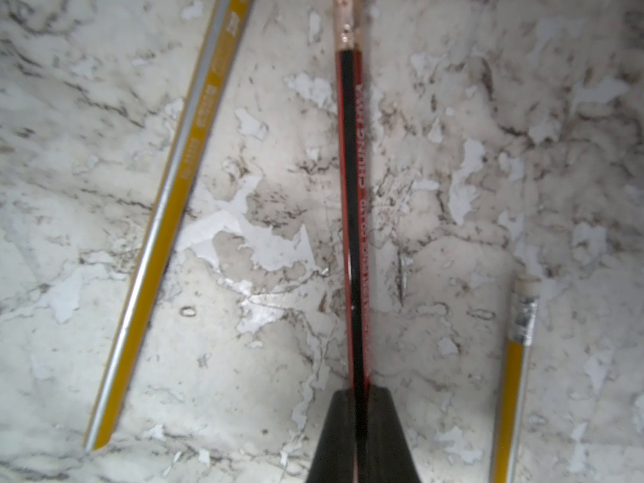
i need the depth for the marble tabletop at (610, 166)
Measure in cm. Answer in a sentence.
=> From the lens, the marble tabletop at (610, 166) is about 7.8 cm away.
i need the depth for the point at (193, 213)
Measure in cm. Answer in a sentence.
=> From the lens, the point at (193, 213) is about 9.3 cm away.
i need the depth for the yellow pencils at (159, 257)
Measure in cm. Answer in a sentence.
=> From the lens, the yellow pencils at (159, 257) is about 9.4 cm away.
